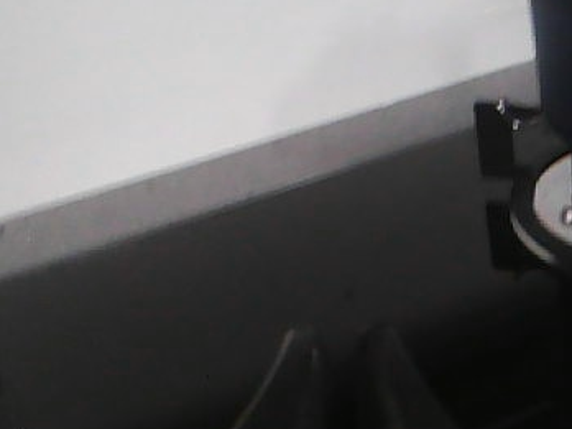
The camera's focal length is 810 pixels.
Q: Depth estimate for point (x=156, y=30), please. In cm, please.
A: about 56 centimeters
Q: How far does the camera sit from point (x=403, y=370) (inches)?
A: about 4 inches
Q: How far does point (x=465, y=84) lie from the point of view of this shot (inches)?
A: about 25 inches
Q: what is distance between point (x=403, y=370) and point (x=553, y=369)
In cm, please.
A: about 27 centimeters
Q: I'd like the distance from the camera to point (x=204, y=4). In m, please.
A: about 0.56 meters
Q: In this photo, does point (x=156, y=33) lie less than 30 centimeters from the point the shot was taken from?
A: no
